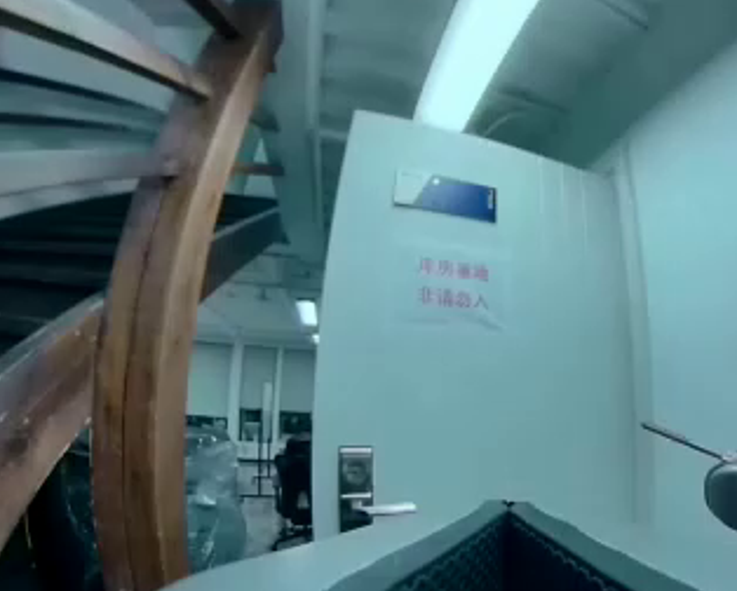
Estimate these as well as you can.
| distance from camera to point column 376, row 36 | 50.0 in. |
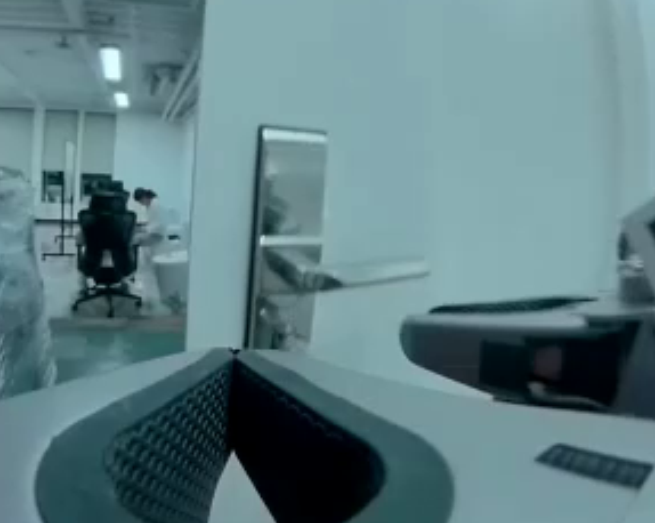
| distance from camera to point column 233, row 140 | 10.9 in. |
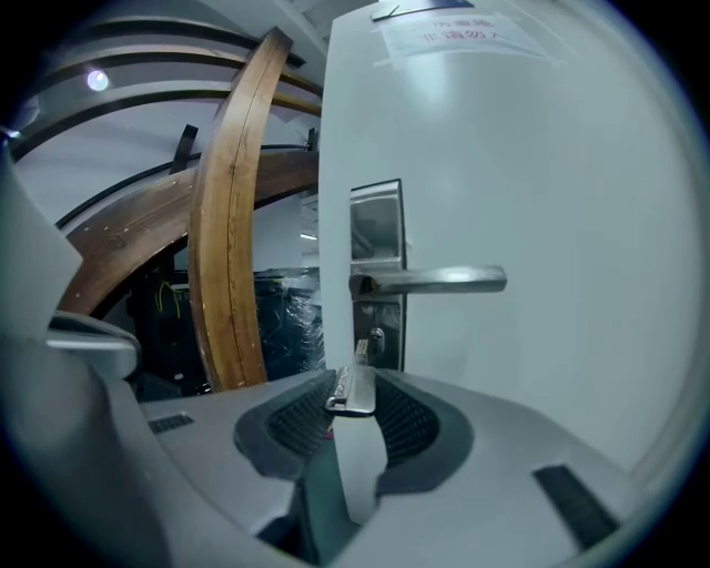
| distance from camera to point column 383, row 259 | 7.6 in. |
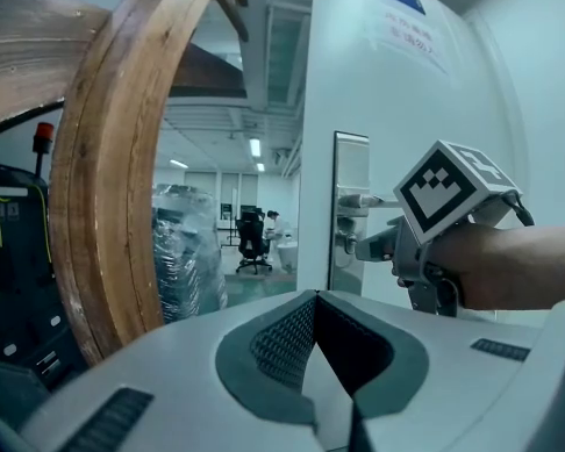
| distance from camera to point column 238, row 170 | 135.3 in. |
